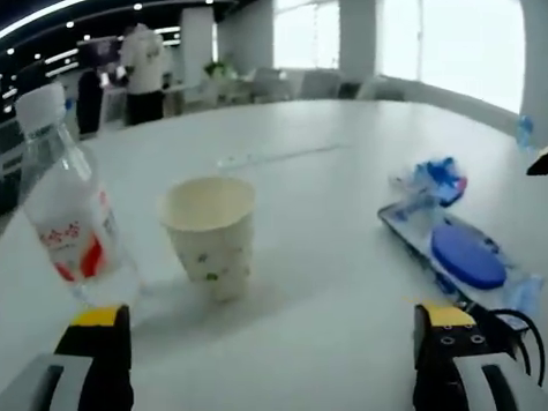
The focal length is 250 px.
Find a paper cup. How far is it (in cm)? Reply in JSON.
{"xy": [205, 215], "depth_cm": 18.0}
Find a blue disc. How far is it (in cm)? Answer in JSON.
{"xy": [462, 253], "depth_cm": 19.5}
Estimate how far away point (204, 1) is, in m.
3.792
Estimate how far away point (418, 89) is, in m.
1.998
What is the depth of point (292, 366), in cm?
13.5
